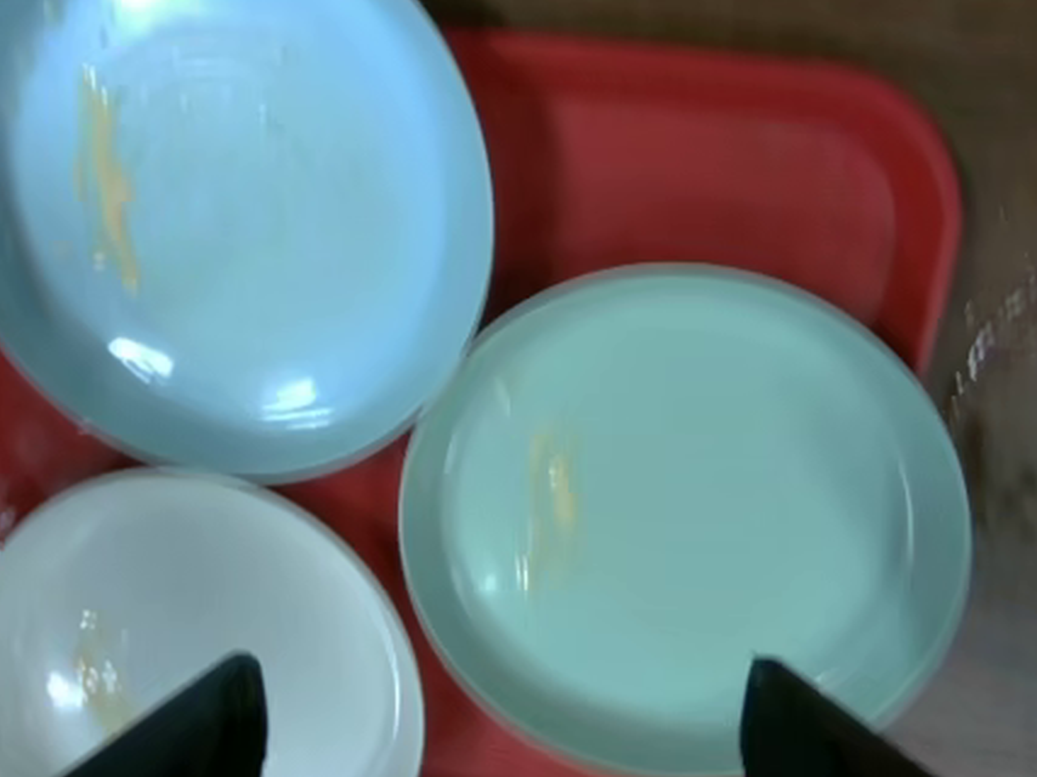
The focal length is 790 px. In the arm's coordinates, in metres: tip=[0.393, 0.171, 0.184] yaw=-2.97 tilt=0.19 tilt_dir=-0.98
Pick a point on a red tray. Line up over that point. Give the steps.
Red tray: pixel (681, 154)
Going straight down, the gripper lands at: (547, 369)
Offset right in the picture ≈ 0.042 m
Offset up in the picture ≈ 0.071 m
Picture right, in the arm's axes = (cos(yaw), sin(yaw)) = (cos(-2.97), sin(-2.97)) = (-0.985, -0.171)
Picture up, in the arm's axes = (-sin(yaw), cos(yaw)) = (0.171, -0.985)
Move = offset right * picture right + offset up * picture up = 0.042 * (-0.985, -0.171) + 0.071 * (0.171, -0.985) = (-0.029, -0.077) m
Target = tip + move = (0.393, 0.171) + (-0.029, -0.077) = (0.364, 0.094) m
Length of the move = sqrt((-0.029)^2 + (-0.077)^2) = 0.082 m
Lined up before the move (within 0.02 m)? 0.082 >= 0.02, so no
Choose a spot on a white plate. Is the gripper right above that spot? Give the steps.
White plate: pixel (166, 571)
Going straight down, the gripper lands at: (547, 369)
Offset right in the picture ≈ -0.149 m
Offset up in the picture ≈ -0.086 m
Picture right, in the arm's axes = (cos(yaw), sin(yaw)) = (cos(-2.97), sin(-2.97)) = (-0.985, -0.171)
Picture up, in the arm's axes = (-sin(yaw), cos(yaw)) = (0.171, -0.985)
Move = offset right * picture right + offset up * picture up = -0.149 * (-0.985, -0.171) + (-0.086) * (0.171, -0.985) = (0.132, 0.110) m
Target = tip + move = (0.393, 0.171) + (0.132, 0.110) = (0.525, 0.281) m
Length of the move = sqrt(0.132^2 + 0.110^2) = 0.172 m
Lined up (within 0.02 m)? 0.172 >= 0.02, so no
